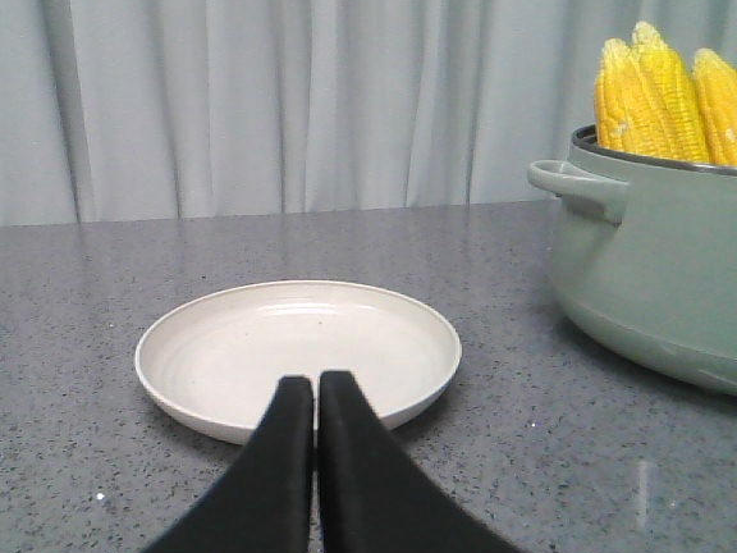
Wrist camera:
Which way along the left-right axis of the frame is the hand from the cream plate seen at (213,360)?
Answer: Right
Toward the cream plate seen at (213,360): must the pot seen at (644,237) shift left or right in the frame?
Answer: Left
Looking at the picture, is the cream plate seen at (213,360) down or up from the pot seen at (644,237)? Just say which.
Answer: Down
